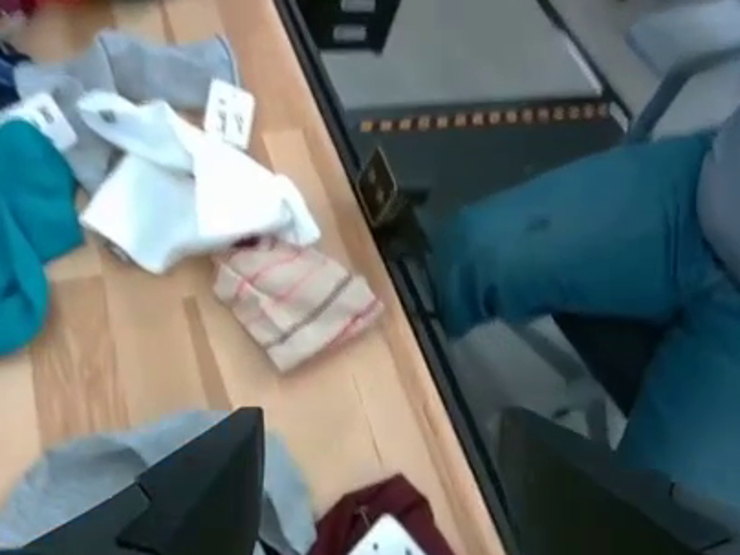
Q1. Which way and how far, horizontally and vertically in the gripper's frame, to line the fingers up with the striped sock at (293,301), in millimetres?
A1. left: 28, down: 49

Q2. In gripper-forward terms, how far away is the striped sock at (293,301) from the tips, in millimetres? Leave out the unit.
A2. 249

